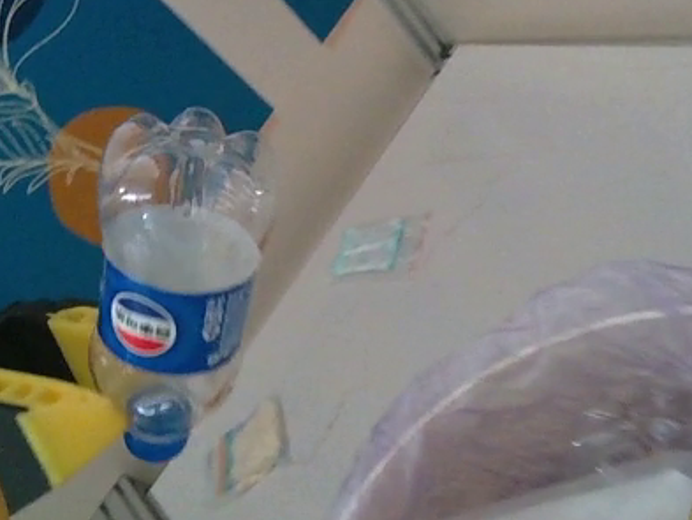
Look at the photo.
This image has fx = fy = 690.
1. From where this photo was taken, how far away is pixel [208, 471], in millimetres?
The camera is 783 mm from pixel [208, 471].
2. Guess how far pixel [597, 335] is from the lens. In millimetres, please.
About 237 mm.
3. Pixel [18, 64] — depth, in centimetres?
I'd say 70.5 cm.
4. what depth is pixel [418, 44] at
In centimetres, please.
The depth is 98.8 cm.
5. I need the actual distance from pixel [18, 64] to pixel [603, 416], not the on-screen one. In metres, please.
roughly 0.675 m
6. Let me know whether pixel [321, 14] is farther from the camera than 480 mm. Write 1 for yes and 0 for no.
1
